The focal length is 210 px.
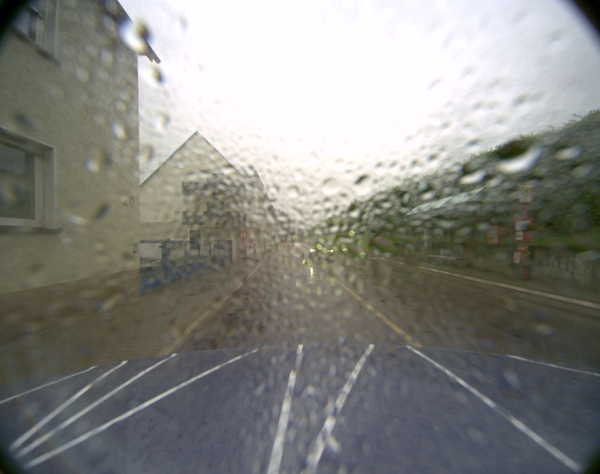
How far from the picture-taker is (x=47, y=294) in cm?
343

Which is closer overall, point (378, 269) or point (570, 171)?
point (570, 171)

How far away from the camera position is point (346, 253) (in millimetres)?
20961

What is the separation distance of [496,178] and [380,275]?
6.68 metres

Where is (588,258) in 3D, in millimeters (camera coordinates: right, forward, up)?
(7153, 5239, -471)

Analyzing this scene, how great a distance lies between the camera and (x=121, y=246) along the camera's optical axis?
4.97 metres

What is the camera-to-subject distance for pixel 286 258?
55.0ft

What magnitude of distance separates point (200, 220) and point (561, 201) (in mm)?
22542

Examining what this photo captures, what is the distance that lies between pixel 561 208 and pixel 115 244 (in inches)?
541

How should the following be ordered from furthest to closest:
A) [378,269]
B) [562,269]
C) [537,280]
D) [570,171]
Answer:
1. [378,269]
2. [570,171]
3. [537,280]
4. [562,269]

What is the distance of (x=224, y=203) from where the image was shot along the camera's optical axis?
2156 centimetres

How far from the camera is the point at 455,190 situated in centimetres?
1187

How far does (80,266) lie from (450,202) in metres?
11.5

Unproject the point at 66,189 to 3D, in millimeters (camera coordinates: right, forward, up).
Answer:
(-4178, 3748, 893)

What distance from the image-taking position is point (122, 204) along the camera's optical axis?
5.03 meters

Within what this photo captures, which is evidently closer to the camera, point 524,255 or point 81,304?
point 81,304

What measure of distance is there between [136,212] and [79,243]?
169 cm

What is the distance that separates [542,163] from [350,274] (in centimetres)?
807

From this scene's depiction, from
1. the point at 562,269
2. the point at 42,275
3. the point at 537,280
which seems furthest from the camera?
the point at 537,280

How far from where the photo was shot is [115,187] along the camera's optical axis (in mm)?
4828

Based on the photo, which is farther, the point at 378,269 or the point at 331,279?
the point at 378,269

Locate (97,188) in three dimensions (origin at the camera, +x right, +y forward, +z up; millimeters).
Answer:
(-4225, 4370, 1058)

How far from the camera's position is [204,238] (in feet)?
70.3
